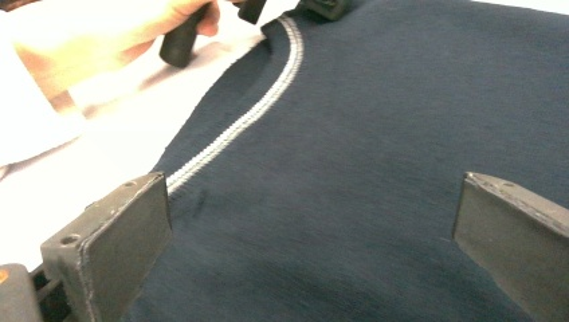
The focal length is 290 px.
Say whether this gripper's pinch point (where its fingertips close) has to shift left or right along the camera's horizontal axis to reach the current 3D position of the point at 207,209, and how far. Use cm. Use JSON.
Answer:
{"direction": "left", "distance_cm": 4.8}

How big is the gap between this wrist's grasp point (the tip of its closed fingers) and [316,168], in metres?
0.046

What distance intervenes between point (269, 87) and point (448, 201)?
0.430 feet

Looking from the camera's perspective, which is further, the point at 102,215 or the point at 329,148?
the point at 329,148

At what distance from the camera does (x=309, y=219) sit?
0.141 m

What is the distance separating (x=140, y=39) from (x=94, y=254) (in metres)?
0.177

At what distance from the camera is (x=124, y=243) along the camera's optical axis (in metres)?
0.069

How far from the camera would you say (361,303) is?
0.375 ft

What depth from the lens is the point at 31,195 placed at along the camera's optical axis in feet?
0.570

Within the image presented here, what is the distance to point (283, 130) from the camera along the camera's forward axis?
0.178 meters

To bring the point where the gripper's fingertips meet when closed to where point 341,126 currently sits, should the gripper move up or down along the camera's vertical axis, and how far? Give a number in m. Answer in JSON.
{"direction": "up", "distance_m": 0.027}

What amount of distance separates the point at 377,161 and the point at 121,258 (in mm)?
126

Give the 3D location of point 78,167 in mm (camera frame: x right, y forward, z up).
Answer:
(-130, 183, -4)

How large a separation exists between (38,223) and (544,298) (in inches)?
8.53

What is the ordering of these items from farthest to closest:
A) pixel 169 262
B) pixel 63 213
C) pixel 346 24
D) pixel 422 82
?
1. pixel 346 24
2. pixel 422 82
3. pixel 63 213
4. pixel 169 262

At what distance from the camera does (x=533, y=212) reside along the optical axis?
6.6 centimetres

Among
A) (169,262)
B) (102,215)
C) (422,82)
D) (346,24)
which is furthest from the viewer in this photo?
(346,24)

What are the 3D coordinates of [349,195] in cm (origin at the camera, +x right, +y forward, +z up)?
(3.3, 14.5, -1.7)

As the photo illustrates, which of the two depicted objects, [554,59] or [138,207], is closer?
[138,207]

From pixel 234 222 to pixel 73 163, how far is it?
122mm

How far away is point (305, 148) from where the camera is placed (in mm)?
167

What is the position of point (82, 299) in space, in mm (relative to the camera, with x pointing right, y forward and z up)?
(-39, 56, -27)

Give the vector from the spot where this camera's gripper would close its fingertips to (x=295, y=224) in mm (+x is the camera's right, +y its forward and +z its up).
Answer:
(-3, 27, -24)

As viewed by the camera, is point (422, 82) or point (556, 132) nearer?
point (556, 132)

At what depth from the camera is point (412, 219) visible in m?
0.134

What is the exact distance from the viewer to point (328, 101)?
18.8 cm

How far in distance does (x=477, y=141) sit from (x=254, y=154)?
0.121 m
